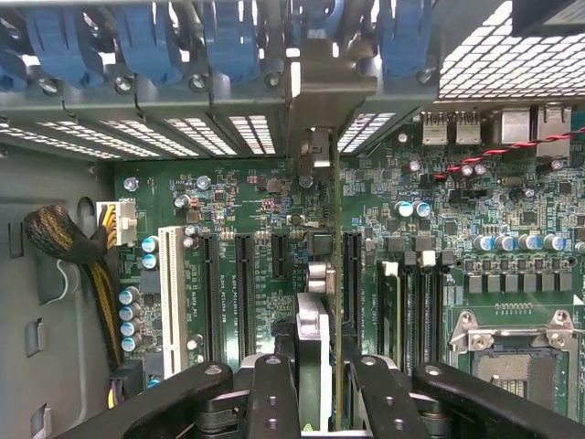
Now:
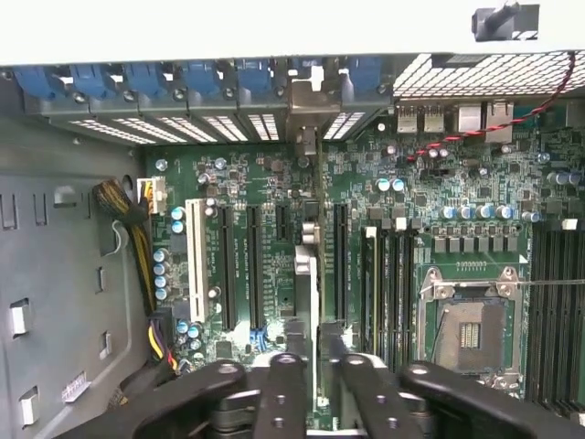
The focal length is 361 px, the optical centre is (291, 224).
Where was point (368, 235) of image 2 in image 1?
[388, 273]
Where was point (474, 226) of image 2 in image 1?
[517, 259]
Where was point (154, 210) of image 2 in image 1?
[118, 241]
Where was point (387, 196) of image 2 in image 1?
[408, 222]
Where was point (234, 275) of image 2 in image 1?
[220, 320]
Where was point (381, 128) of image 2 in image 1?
[402, 139]
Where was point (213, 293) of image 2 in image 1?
[192, 343]
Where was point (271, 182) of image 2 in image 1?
[266, 205]
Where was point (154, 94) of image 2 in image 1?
[81, 82]
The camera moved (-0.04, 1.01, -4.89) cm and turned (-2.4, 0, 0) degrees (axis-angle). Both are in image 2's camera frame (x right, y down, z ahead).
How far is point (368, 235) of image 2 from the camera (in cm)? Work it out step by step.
In image 1: (388, 273)
Lens distortion: small
Without the rotation = (388, 273) rotated by (2.4, 0, 0) degrees = (388, 258)
Shift in y = 258 − 235 = 23 px
Pixels from centre = 258 − 224 = 34 px
Depth = (focal length × move down − pixels from centre × move ahead) ÷ shift = (361 × 1.01 − 34 × (-4.89)) ÷ 23 = (364.61 − (-166.26)) ÷ 23 = 530.87 ÷ 23 = 23.1 cm
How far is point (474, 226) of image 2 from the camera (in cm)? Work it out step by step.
In image 1: (517, 259)
Lens distortion: small
Without the rotation = (517, 259) rotated by (2.4, 0, 0) degrees = (516, 244)
Shift in x = 516 − 474 = 42 px
Pixels from centre = 516 − 291 = 225 px
Depth = (focal length × move right − pixels from centre × move ahead) ÷ shift = (361 × (-0.04) − 225 × (-4.89)) ÷ 42 = (-14.44 − (-1100.25)) ÷ 42 = 1085.81 ÷ 42 = 25.9 cm
